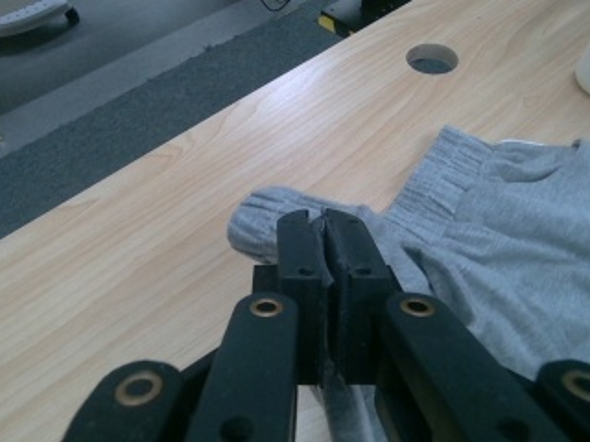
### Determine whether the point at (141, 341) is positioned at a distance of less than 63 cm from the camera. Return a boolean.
true

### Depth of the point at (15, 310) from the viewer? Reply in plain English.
The z-distance from the camera to the point at (15, 310) is 27.2 cm.

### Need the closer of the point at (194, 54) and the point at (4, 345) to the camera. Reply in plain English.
Depth-wise, of the point at (194, 54) and the point at (4, 345), the nearer is the point at (4, 345).

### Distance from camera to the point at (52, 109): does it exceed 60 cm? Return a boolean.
true

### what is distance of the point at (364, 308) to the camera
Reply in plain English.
The depth of the point at (364, 308) is 8.2 cm.

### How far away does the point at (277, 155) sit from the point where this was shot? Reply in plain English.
From where the picture was taken, the point at (277, 155) is about 34.0 cm away.

